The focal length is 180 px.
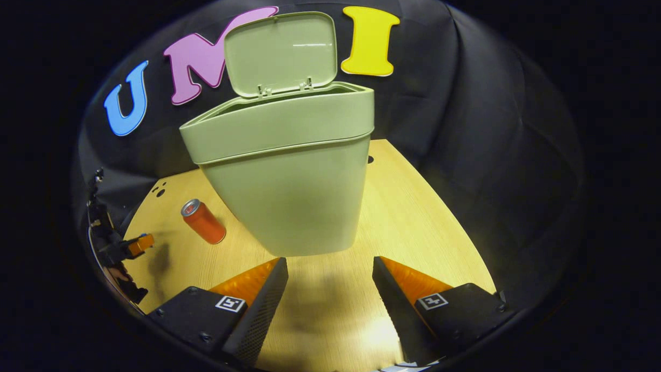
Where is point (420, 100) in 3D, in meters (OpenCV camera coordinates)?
(0.304, -0.329, 0.462)

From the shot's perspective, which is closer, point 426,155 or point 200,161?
point 200,161

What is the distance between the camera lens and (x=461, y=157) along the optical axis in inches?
18.71

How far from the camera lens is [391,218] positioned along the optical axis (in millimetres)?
349

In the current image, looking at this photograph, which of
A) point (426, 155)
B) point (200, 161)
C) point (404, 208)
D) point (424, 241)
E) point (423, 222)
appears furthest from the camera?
point (426, 155)

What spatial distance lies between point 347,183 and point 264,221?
0.395 feet

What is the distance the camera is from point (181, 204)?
0.425 meters

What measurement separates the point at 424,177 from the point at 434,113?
0.316 meters

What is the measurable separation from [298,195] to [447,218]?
339 mm

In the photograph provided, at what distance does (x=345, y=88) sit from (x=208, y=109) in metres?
0.426

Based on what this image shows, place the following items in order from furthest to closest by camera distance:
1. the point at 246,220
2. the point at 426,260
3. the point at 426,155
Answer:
the point at 426,155 > the point at 426,260 > the point at 246,220

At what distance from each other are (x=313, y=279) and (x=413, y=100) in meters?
0.625

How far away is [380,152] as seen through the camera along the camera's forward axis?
551 mm

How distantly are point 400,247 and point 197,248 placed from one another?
454 millimetres

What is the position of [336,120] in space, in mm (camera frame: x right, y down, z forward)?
(5, -58, 128)

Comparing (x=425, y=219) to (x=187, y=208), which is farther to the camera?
(x=425, y=219)

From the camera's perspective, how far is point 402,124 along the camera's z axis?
0.551 metres

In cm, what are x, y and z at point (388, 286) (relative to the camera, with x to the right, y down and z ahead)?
(4.1, 7.8, 9.6)

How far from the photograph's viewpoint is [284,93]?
0.839 ft

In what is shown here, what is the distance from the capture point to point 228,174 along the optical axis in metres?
0.147

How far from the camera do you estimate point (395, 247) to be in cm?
29.2

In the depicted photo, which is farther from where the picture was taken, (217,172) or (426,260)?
(426,260)

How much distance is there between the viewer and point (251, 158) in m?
0.139
